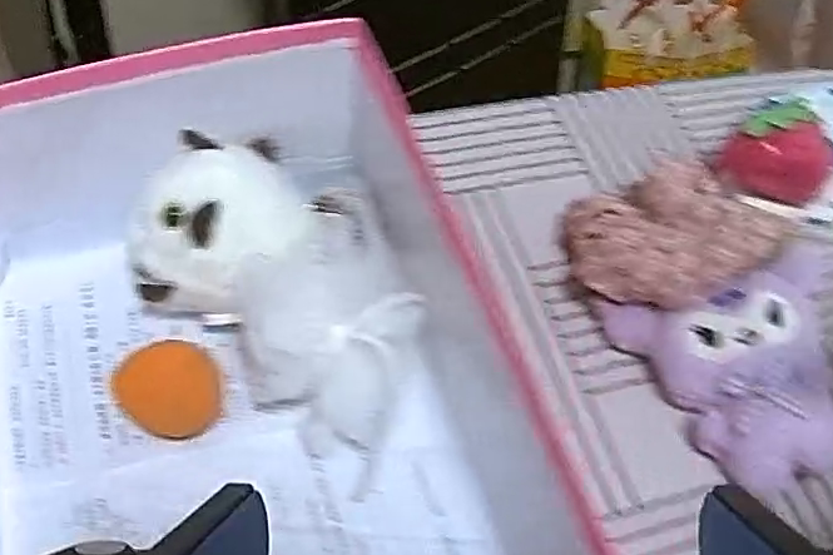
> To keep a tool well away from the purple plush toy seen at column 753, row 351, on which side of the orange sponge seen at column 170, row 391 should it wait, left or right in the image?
Left.
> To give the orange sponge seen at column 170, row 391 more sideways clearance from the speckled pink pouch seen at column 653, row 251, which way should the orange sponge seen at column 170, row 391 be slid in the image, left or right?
Left.
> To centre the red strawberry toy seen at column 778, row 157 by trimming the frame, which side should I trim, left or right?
Left.
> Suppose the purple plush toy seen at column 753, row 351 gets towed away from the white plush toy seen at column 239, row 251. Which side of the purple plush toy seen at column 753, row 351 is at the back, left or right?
Left.
